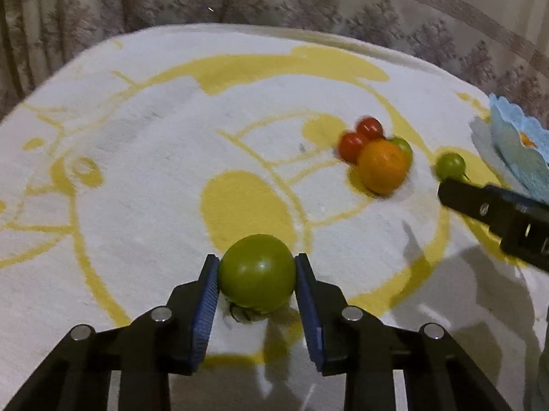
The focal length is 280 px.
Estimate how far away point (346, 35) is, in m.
0.488
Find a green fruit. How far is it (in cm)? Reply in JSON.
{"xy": [258, 272], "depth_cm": 10.5}
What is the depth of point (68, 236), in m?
0.138
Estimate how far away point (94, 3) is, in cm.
33.9
